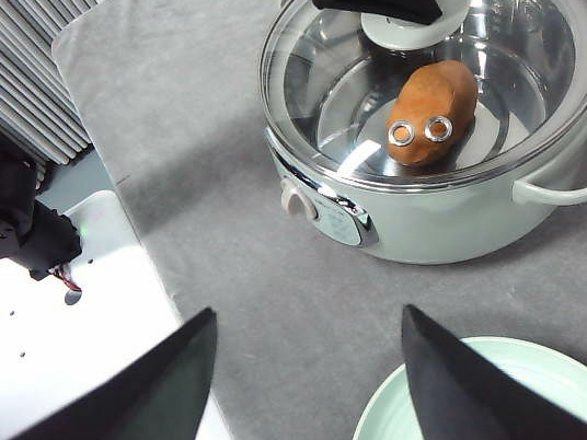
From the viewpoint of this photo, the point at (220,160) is 529 mm away.
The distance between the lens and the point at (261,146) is 522 mm.
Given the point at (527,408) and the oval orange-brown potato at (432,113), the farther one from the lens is the oval orange-brown potato at (432,113).
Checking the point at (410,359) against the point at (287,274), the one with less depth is the point at (410,359).
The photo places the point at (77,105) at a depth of 636 mm.
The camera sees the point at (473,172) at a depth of 293 mm.
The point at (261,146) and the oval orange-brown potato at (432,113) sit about 211 mm from each other.
